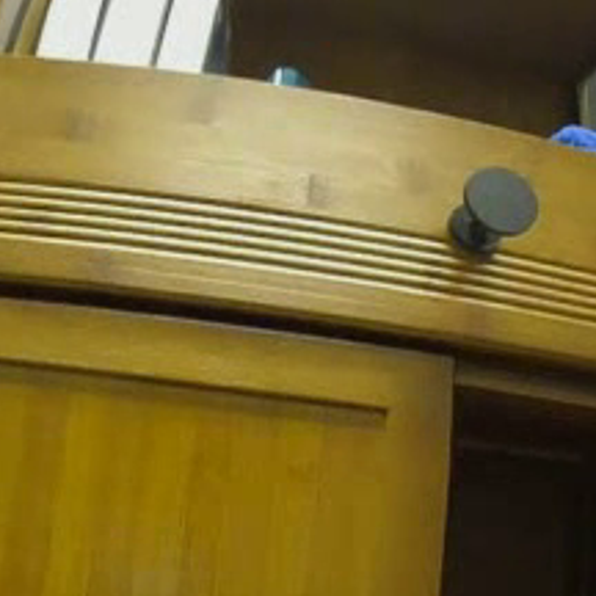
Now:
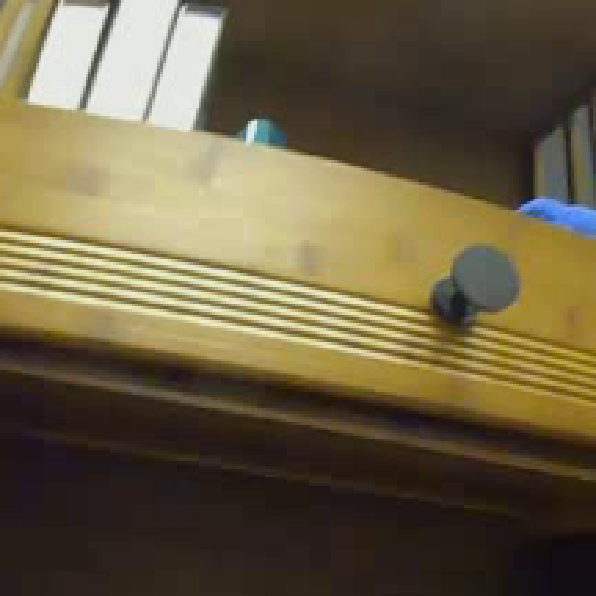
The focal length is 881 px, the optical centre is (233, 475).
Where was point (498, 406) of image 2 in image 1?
[524, 335]
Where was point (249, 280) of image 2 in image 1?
[256, 216]
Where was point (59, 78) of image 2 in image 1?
[66, 35]
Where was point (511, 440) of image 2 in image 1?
[541, 371]
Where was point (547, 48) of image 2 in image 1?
out of view
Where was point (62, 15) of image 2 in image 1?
out of view
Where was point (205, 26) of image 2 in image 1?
out of view
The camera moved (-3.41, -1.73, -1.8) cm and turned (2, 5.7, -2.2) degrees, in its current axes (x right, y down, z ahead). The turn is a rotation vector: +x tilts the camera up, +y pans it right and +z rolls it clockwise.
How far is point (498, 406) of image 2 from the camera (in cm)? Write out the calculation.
Same point in image 1: (524, 335)
Lens distortion: too large to triangulate
Estimated depth ≈ 45.3 cm
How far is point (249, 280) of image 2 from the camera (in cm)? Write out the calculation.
Same point in image 1: (256, 216)
Lens distortion: too large to triangulate
Estimated depth ≈ 43.6 cm
